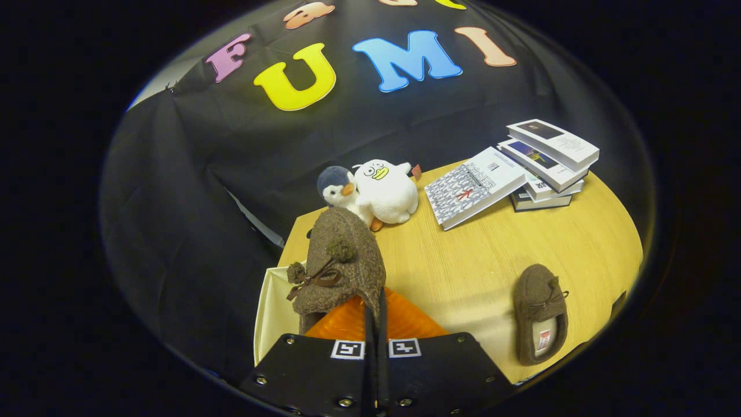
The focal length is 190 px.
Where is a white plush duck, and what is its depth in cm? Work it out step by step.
Location: (386, 191)
Endpoints: (359, 193), (416, 188)
Apparent size = sqrt((416 - 359)^2 + (193 - 188)^2) = 57 px
True size: about 15.1 cm
Distance from the camera = focal length * true size / apparent size = 190 * 15.1 / 57 = 50.3 cm
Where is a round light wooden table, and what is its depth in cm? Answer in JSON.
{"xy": [463, 260], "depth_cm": 35.9}
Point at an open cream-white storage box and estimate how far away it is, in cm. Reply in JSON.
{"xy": [271, 313], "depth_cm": 25.4}
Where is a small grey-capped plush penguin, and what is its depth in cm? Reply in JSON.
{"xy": [336, 185], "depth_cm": 43.7}
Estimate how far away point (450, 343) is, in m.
0.062
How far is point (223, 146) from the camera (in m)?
0.626
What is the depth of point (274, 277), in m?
0.319
